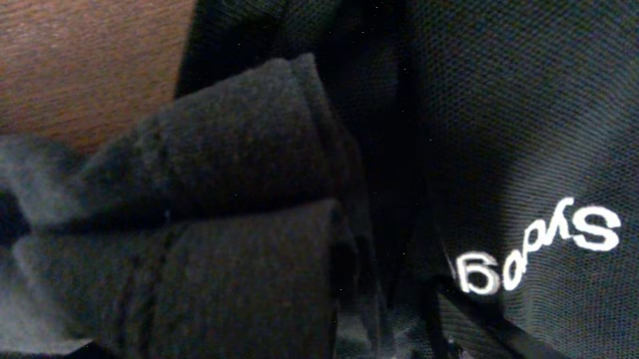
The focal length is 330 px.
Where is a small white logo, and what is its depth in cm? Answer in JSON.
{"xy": [546, 232], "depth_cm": 7.6}
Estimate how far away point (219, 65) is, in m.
0.076
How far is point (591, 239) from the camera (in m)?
0.076
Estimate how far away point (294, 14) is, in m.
0.071
